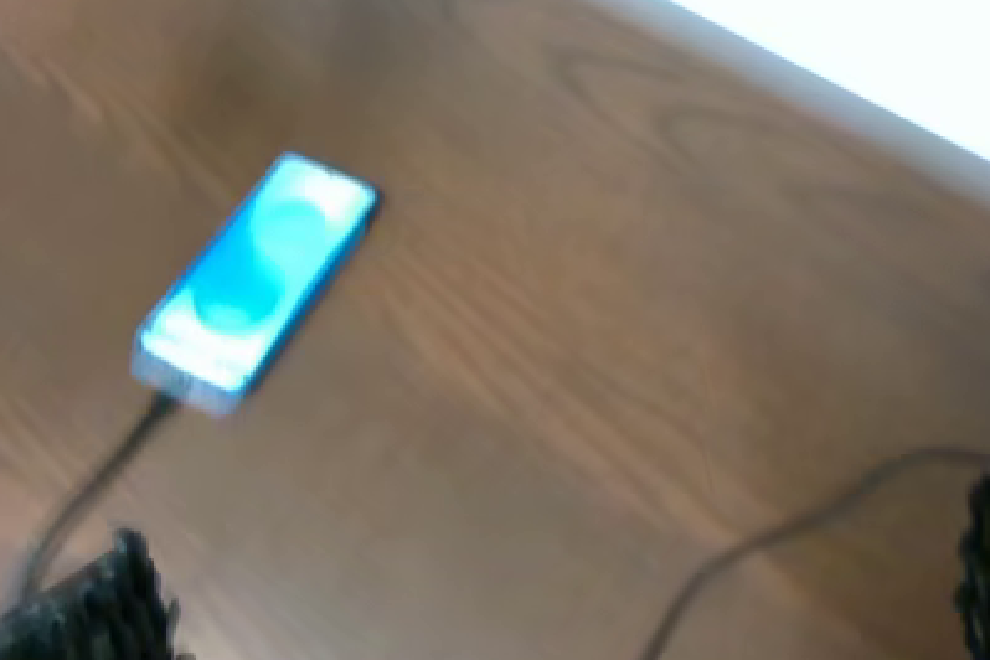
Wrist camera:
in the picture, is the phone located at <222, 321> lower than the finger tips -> No
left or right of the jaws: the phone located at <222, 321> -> Left
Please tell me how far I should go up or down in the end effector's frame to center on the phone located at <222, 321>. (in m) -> Down 0.136 m
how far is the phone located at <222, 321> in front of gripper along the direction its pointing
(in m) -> 0.353 m
